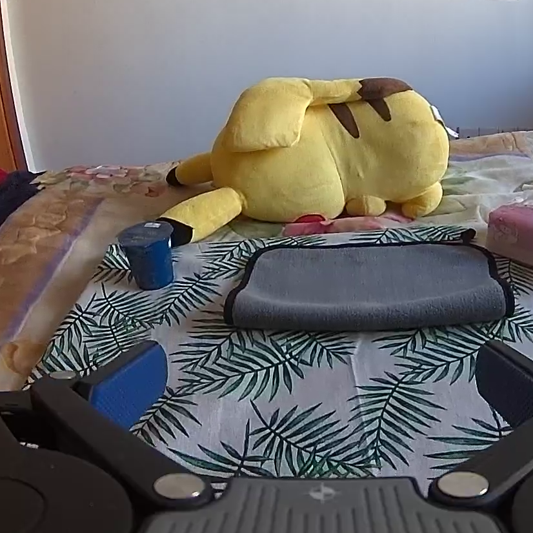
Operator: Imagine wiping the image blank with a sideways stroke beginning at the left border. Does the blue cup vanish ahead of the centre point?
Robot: yes
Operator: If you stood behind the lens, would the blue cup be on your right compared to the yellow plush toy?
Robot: no
